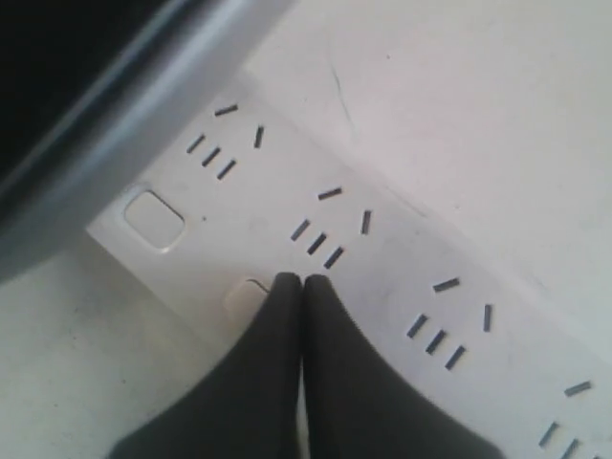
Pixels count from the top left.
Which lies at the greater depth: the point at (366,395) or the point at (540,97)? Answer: point at (540,97)
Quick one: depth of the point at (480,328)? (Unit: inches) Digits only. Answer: 5.5
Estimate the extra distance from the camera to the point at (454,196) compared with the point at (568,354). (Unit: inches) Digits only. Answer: 0.9
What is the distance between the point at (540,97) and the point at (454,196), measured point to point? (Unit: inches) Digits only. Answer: 2.1
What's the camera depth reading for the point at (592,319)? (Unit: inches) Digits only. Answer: 5.8
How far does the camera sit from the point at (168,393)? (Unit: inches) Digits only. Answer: 5.7
